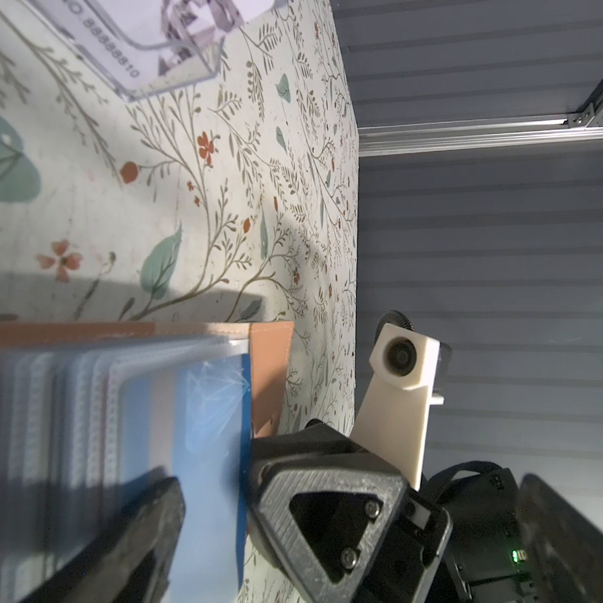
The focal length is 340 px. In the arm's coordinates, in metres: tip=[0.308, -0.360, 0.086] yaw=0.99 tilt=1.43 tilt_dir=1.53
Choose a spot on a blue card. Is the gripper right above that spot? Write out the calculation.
Blue card: pixel (204, 443)
Spot straight below the gripper: (107, 480)
Error right in the picture ≈ 0.009 m
Error up in the picture ≈ 0.008 m
Picture right, in the arm's axes = (cos(yaw), sin(yaw)) = (cos(0.99), sin(0.99)) = (0.549, 0.836)
Picture up, in the arm's axes = (-sin(yaw), cos(yaw)) = (-0.836, 0.549)
Move = error right × picture right + error up × picture up = 0.009 × (0.549, 0.836) + 0.008 × (-0.836, 0.549) = (-0.002, 0.012) m
Target = tip + move = (0.308, -0.360) + (-0.002, 0.012) = (0.306, -0.348) m
Length of the move = √((-0.002)² + 0.012²) = 0.012 m
Lined up (within 0.02 m)? 0.012 < 0.02, so yes
